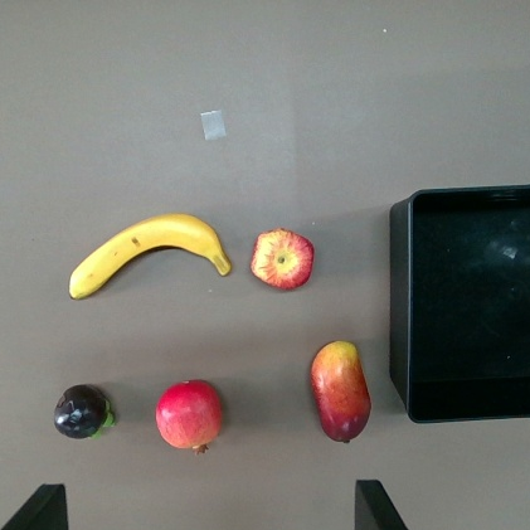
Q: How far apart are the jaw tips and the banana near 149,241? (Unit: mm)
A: 414 mm
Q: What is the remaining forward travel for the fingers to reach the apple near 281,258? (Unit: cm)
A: 36.6 cm
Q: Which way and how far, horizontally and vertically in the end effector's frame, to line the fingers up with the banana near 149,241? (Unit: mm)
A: left: 98 mm, up: 102 mm
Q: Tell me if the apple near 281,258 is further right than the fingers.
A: yes
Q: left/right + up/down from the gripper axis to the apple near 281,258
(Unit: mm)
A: right: 48 mm, up: 83 mm
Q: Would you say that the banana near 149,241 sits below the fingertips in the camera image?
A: no
